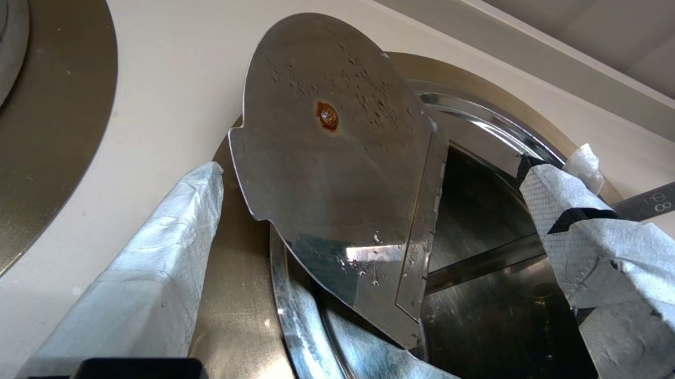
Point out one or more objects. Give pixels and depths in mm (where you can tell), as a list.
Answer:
- countertop well (495, 293)
- long ladle handle (669, 195): 200 mm
- stainless lid (328, 168): 155 mm

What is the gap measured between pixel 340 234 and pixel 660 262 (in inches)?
3.89

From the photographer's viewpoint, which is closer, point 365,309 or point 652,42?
point 365,309

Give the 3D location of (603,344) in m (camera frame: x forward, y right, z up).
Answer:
(0.083, 0.058, -0.034)

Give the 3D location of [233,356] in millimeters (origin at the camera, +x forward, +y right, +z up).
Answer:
(135, -36, -58)

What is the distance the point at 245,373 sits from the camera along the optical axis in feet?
0.438

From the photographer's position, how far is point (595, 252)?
84mm

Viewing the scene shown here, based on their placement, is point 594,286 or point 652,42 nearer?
point 594,286

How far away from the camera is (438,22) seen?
27.7 cm

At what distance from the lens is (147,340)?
6.8 centimetres

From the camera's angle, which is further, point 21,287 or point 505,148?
point 505,148

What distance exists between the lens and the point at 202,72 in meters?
0.190

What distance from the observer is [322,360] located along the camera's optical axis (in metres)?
0.143

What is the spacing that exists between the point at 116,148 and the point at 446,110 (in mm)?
181

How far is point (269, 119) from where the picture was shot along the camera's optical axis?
13.8 centimetres

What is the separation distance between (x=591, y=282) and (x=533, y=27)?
260 millimetres

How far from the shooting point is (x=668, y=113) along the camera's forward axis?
0.324m

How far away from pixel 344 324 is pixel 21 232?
11.9 cm
